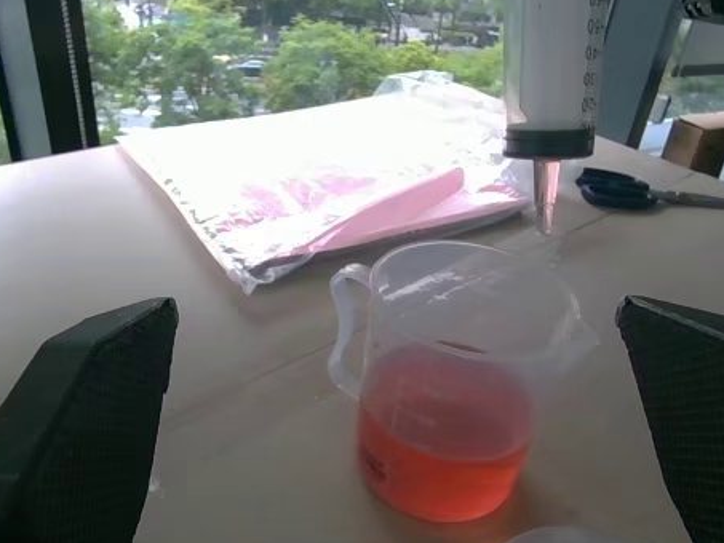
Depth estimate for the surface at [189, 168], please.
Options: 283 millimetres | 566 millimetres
566 millimetres
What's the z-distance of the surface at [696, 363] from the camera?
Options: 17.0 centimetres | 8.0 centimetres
8.0 centimetres
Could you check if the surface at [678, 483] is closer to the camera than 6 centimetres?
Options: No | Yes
No
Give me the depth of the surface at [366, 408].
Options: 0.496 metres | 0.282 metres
0.282 metres
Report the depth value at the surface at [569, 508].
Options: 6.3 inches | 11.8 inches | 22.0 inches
11.8 inches
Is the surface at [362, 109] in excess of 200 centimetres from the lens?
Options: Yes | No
No
